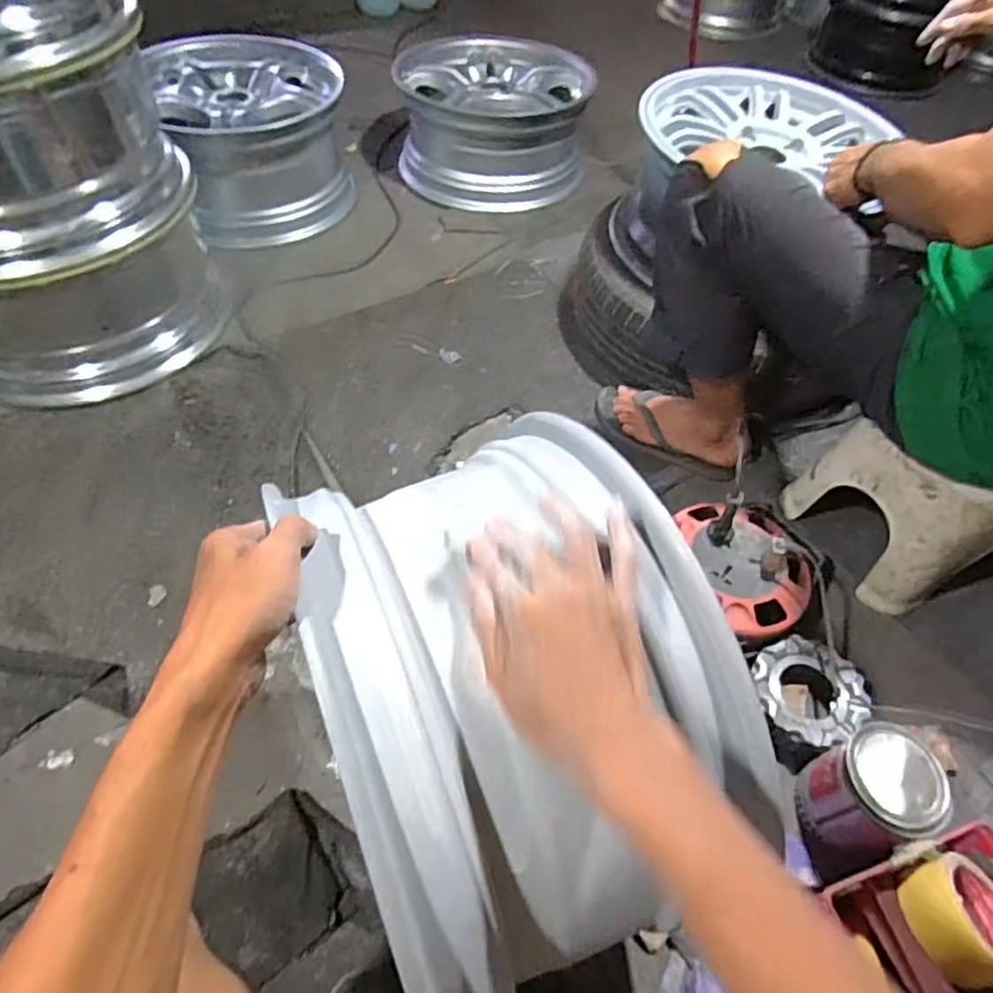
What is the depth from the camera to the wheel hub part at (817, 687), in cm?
79.1
